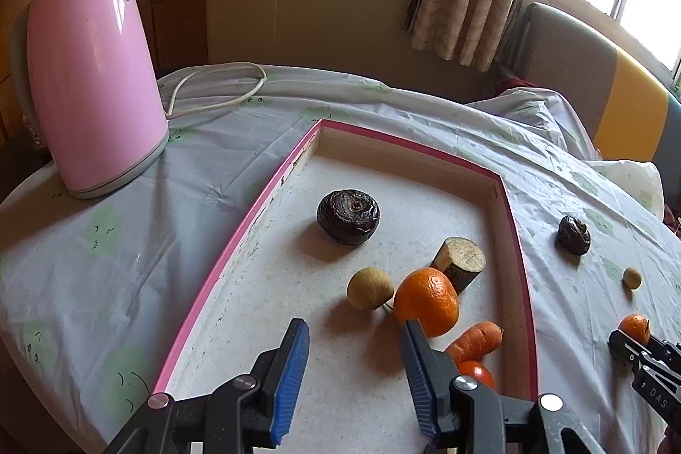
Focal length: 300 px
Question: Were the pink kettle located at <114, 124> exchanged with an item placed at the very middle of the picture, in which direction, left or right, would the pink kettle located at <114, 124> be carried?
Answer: right

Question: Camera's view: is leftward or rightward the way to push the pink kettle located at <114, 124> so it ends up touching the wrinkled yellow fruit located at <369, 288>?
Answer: rightward

